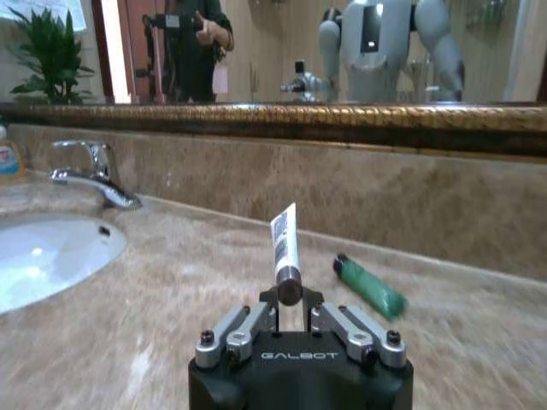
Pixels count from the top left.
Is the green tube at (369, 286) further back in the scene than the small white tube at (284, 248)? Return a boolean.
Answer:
true
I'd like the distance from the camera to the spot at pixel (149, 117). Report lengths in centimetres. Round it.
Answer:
about 67 cm
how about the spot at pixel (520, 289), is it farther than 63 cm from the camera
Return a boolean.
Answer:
false
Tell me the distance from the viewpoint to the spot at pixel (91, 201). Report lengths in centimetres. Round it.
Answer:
about 71 cm
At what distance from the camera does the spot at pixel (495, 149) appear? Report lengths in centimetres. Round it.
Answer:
about 37 cm
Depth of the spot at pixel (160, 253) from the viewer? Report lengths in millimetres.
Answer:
about 476 mm
